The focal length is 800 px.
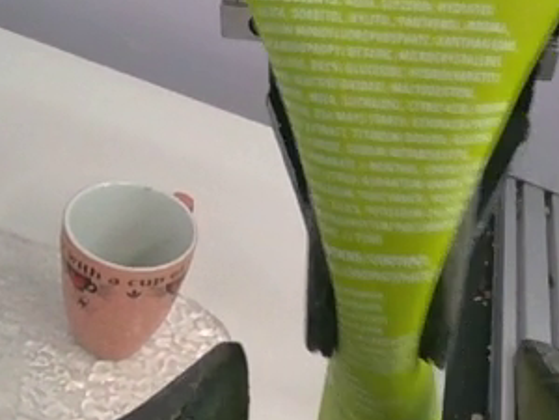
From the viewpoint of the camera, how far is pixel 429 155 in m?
0.112

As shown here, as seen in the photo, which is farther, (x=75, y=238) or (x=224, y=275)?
(x=224, y=275)

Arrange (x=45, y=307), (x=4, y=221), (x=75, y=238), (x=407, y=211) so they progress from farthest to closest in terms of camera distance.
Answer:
(x=4, y=221) → (x=45, y=307) → (x=75, y=238) → (x=407, y=211)

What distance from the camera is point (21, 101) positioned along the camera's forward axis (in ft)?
2.092

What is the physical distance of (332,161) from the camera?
115 mm

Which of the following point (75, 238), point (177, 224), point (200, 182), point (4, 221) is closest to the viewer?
point (75, 238)

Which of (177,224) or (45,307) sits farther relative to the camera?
(45,307)

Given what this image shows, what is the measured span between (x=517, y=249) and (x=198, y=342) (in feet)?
0.974

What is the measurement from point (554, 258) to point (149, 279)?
1.267 feet

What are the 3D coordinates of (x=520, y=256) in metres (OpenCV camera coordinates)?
(0.204, 0.039, 0.653)

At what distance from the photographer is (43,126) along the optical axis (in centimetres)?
62.2

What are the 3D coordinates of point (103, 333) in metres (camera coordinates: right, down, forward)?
(-0.095, 0.068, 0.455)

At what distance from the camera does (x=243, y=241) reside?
583mm

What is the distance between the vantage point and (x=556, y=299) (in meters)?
0.622

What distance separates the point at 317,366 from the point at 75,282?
0.543 feet

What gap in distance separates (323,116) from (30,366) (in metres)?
0.391

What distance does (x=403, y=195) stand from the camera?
11.4 cm

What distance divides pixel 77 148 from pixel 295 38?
524 millimetres

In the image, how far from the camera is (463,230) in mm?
124

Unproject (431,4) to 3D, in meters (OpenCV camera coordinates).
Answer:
(0.020, -0.027, 0.105)

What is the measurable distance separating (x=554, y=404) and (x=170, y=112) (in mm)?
589

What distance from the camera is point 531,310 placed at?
0.603m

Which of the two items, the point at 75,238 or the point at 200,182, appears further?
the point at 200,182
